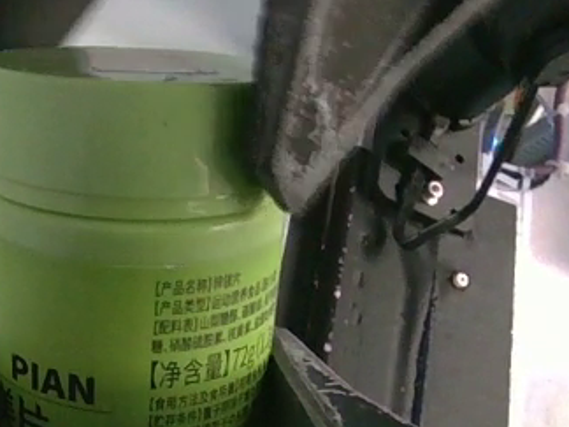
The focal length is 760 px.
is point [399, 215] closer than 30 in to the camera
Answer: yes
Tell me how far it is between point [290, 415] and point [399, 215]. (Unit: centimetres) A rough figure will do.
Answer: That's roughly 35 cm.
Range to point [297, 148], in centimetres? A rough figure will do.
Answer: Approximately 10 cm.
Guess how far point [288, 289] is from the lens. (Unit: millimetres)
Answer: Approximately 423 mm.
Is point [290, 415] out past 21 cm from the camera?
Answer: no
